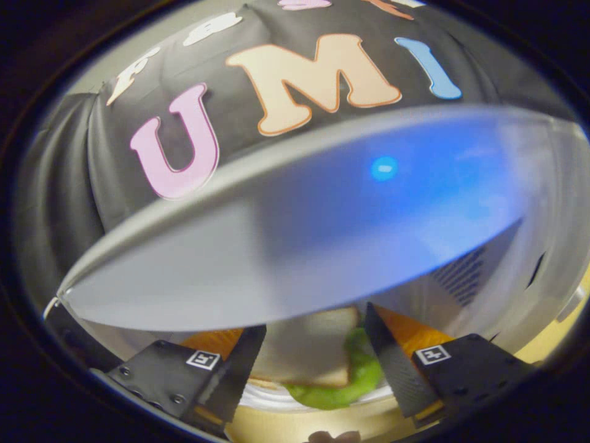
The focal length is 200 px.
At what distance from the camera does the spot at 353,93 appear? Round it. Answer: about 35 centimetres
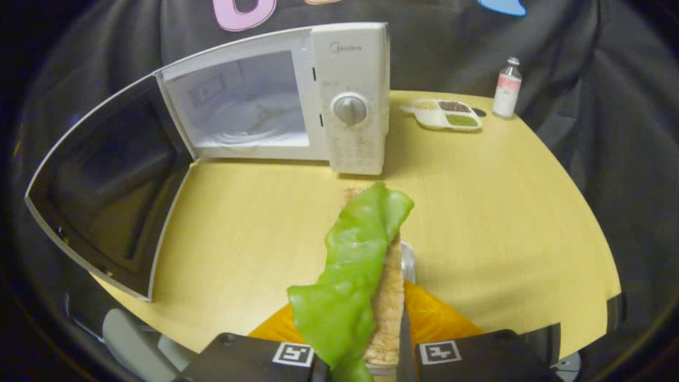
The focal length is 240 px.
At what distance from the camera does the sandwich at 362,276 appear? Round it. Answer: about 9 centimetres
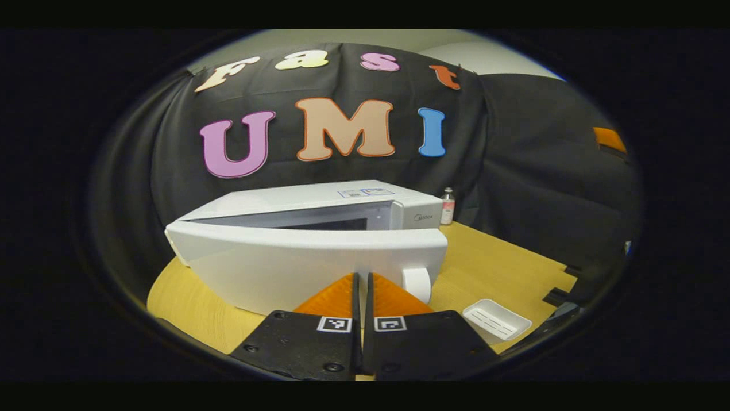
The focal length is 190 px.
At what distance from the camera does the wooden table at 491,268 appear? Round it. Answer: about 37 centimetres
